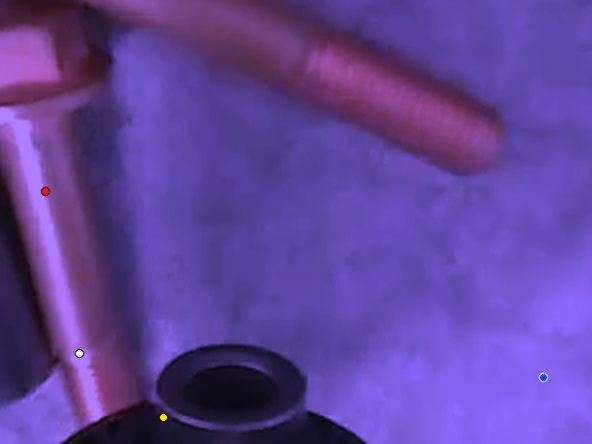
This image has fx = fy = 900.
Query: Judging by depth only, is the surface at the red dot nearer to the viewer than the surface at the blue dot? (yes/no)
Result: yes
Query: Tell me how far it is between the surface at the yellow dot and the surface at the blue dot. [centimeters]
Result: 6.2
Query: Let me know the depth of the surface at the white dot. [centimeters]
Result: 12.2
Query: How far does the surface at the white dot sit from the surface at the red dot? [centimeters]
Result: 2.5
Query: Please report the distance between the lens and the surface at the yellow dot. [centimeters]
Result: 10.9
